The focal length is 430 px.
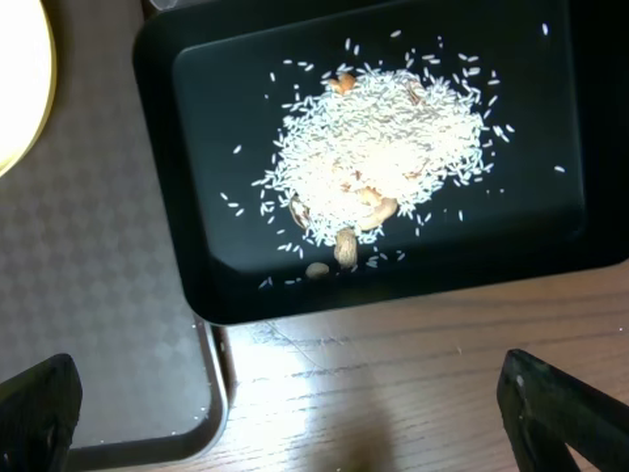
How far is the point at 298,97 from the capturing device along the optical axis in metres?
0.27

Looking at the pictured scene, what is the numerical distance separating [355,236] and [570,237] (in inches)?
5.48

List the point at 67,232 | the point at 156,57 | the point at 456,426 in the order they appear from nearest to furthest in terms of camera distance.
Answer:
the point at 156,57, the point at 67,232, the point at 456,426

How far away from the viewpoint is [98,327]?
0.985ft

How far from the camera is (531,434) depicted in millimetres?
83

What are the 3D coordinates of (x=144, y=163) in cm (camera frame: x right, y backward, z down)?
(-11.6, -28.1, -5.0)

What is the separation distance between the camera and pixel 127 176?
0.28 metres

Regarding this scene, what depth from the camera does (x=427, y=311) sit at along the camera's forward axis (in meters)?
0.30

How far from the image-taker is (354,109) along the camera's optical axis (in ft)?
0.90

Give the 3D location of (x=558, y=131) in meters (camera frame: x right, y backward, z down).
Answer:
(0.153, -0.278, -0.066)

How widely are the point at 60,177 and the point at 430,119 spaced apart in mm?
252

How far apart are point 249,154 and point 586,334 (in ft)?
0.85

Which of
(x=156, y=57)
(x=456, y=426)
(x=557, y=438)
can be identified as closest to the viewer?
(x=557, y=438)

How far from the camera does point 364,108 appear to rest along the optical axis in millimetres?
273

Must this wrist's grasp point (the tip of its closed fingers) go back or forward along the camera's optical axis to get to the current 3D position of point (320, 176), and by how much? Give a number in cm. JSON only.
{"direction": "forward", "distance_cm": 18.6}

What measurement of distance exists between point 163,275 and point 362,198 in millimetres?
148

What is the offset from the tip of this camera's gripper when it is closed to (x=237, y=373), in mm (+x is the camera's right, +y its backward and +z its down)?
(-48, -213, 66)

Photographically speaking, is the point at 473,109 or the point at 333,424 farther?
the point at 333,424

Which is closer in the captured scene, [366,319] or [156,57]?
[156,57]

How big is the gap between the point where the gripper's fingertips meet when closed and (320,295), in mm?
185

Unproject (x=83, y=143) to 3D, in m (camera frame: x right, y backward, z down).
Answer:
(-0.159, -0.279, -0.064)

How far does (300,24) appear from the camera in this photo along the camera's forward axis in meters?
0.27

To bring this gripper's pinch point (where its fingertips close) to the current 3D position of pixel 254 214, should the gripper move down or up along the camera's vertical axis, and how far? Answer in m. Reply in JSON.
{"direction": "up", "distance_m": 0.049}

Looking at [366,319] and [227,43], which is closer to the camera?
[227,43]

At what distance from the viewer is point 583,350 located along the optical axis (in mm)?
304

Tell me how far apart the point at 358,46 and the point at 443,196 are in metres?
0.11

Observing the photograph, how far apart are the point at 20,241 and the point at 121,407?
0.14m
